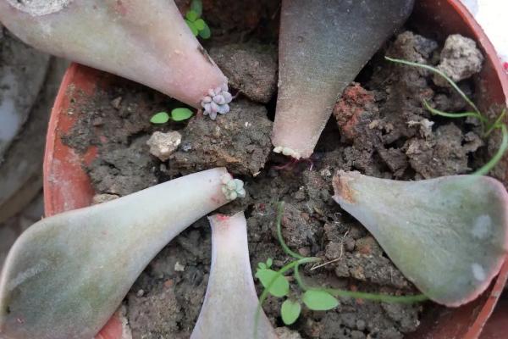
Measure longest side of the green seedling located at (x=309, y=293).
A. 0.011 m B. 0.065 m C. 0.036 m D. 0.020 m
C.
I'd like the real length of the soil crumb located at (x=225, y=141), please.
0.024 m
